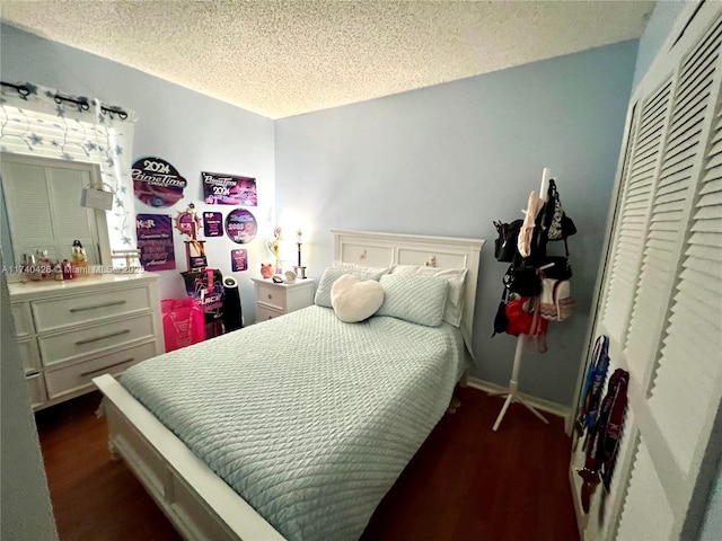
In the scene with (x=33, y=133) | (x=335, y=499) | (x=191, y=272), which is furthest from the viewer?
(x=191, y=272)

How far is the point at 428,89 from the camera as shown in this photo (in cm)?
228

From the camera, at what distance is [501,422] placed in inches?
76.7

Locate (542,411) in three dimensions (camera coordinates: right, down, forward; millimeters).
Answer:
(1277, 998, 2076)

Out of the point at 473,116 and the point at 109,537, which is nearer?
the point at 109,537

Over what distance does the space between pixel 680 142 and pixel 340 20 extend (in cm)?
161

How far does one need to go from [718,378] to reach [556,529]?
121 centimetres

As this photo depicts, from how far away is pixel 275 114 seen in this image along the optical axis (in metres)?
3.04

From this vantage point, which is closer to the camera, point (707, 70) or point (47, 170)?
point (707, 70)

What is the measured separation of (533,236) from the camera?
1.68 meters

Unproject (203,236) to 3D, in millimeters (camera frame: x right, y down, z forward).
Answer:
(-1495, -327, 2797)

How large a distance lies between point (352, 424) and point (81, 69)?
2832 millimetres

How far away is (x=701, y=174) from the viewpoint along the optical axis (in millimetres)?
717

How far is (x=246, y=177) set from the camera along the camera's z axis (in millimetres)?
3043

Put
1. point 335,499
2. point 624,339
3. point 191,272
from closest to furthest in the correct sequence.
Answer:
point 335,499, point 624,339, point 191,272

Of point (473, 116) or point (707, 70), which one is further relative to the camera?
point (473, 116)

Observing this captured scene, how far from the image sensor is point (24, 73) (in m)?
1.80

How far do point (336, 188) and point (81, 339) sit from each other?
2196 mm

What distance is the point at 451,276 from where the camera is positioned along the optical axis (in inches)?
86.6

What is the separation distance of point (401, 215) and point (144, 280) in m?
2.00

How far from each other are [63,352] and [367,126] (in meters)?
2.69

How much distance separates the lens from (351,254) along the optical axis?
2.78 m

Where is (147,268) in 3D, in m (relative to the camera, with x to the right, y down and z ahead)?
(-1.77, -0.01, 2.44)
